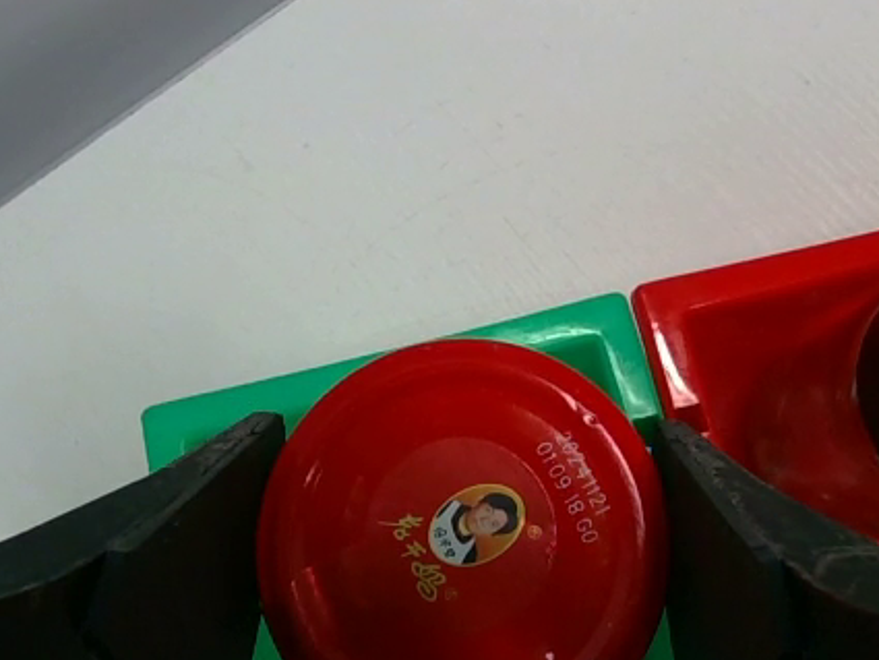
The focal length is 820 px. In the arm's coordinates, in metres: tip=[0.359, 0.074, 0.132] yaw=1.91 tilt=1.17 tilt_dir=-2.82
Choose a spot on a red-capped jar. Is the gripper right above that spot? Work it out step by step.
Red-capped jar: pixel (464, 551)
Spot straight below the gripper: (468, 434)
Error right in the image ≈ 0.000 m
Error up in the image ≈ -0.022 m
Image right, in the arm's axes = (cos(yaw), sin(yaw)) = (cos(1.91), sin(1.91)) = (-0.333, 0.943)
Image up, in the arm's axes = (-sin(yaw), cos(yaw)) = (-0.943, -0.333)
Move = error right · image right + error up · image up = 0.000 · (-0.333, 0.943) + (-0.022) · (-0.943, -0.333) = (0.021, 0.007) m
New position = tip + move = (0.359, 0.074) + (0.021, 0.007) = (0.380, 0.081) m
Length of the move = √(0.021² + 0.007²) = 0.022 m
Lined up (within 0.02 m)? 0.022 ≥ 0.02, so no
